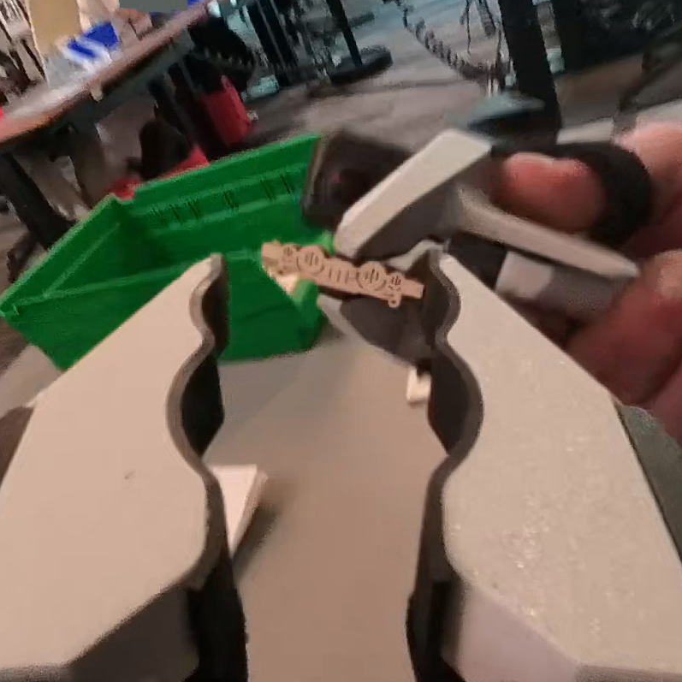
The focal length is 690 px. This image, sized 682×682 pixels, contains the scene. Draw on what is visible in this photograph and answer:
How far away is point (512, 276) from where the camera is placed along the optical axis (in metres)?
0.164

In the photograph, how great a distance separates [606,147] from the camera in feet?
0.600

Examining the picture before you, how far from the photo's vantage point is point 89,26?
2.946 metres

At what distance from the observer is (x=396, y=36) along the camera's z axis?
14.003ft
